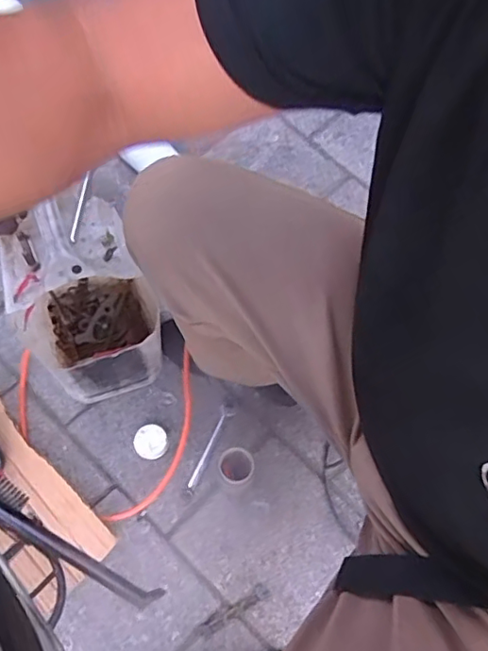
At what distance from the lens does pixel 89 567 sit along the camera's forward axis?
0.34 m

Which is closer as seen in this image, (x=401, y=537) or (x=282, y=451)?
(x=401, y=537)

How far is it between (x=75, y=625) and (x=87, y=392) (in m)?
0.35

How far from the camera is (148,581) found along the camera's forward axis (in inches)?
33.74

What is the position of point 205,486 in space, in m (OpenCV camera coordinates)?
(-0.063, 0.263, 0.917)

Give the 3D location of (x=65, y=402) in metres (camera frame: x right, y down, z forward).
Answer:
(-0.302, 0.130, 0.951)

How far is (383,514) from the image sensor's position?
48.3 cm

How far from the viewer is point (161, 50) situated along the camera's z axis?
0.29m

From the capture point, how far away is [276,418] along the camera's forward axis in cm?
97.5

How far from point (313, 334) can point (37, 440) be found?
0.59m

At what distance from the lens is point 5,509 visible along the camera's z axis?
0.33m

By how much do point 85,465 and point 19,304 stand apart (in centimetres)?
31.5

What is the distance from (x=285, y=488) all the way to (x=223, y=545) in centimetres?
13.6

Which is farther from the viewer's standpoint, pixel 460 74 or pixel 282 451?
pixel 282 451

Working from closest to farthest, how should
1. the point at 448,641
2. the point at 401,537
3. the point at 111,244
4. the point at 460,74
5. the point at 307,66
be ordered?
the point at 460,74, the point at 307,66, the point at 448,641, the point at 401,537, the point at 111,244

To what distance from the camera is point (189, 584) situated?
0.86 meters

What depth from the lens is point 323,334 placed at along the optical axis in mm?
548

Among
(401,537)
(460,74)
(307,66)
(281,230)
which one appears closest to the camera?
(460,74)

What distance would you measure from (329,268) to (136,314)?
22.00 inches

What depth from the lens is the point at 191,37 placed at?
0.931 ft

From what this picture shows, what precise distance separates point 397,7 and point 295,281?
0.964ft

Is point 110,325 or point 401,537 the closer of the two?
point 401,537

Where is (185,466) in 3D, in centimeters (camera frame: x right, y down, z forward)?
(-9.7, 23.5, 93.3)
